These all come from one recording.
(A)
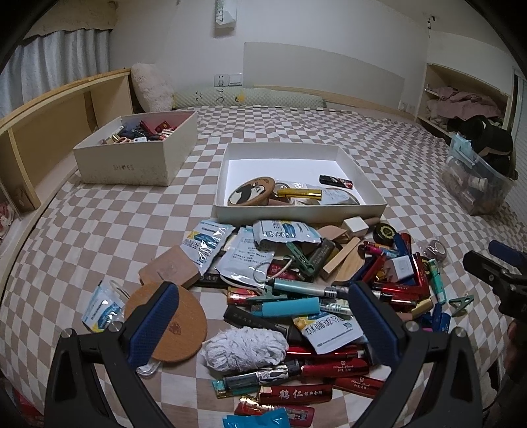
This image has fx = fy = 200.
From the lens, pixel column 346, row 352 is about 17.5 cm away.
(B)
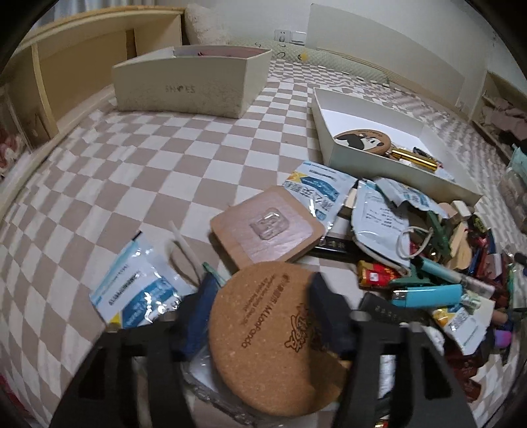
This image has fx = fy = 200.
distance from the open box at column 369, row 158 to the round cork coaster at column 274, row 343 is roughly 21.0 cm
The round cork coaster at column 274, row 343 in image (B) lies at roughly 8.4 cm from the camera.
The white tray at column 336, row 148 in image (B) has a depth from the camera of 20.1 cm.
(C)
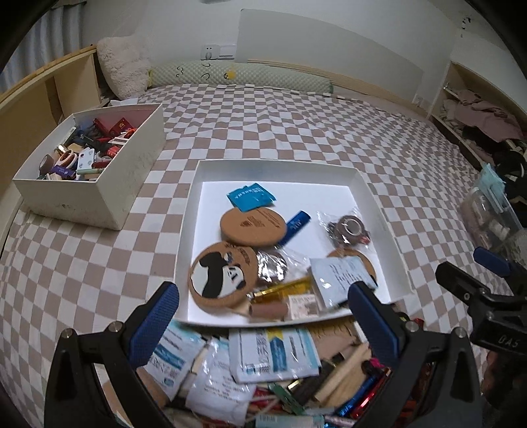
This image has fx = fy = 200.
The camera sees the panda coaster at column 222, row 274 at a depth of 24.1 cm.
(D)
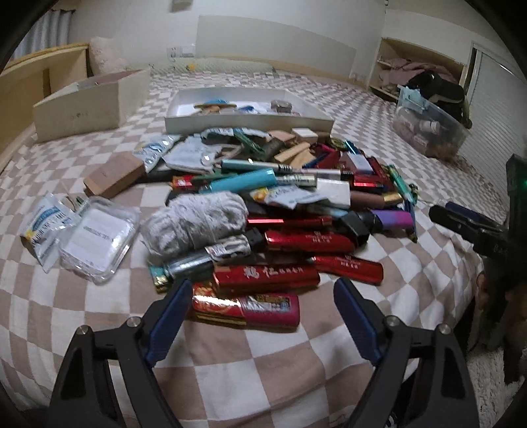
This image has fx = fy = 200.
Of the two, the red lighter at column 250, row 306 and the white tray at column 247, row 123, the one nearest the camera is the red lighter.
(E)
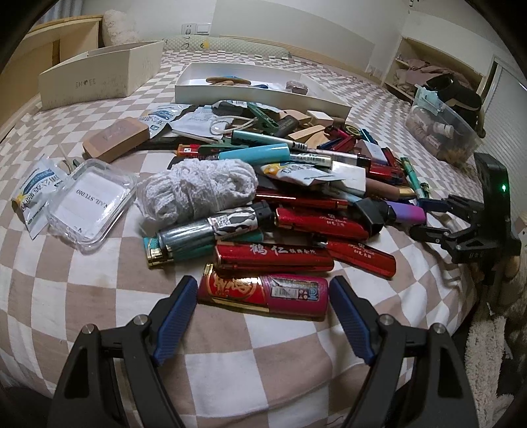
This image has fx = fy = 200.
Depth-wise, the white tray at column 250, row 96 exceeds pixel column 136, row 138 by 8.9 cm.
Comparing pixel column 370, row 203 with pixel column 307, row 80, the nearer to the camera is pixel column 370, row 203.
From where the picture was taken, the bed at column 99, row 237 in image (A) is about 28.4 cm away.
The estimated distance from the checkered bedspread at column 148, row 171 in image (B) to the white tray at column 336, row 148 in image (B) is 21.4 cm.
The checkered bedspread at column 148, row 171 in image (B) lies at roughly 20.2 cm from the camera.
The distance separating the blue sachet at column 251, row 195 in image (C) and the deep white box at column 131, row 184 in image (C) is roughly 21.9 cm.
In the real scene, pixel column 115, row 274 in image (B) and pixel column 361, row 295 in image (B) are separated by 18.5 cm, point to point.
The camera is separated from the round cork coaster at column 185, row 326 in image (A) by 19.5 cm.
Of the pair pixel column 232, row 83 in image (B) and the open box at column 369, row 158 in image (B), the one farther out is pixel column 232, row 83 in image (B).
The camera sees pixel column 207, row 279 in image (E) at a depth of 10.9 cm.
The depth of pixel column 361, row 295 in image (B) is 14.4 cm.
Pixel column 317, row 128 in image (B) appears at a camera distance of 28.7 cm.
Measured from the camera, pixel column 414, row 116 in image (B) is 50.1 cm away.
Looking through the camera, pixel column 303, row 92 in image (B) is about 45.0 cm away.
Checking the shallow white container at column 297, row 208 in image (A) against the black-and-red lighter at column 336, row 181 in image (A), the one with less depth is the shallow white container.
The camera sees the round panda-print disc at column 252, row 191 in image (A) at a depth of 36.9 cm.
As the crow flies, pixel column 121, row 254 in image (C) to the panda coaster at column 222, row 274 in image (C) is 17.3 cm.
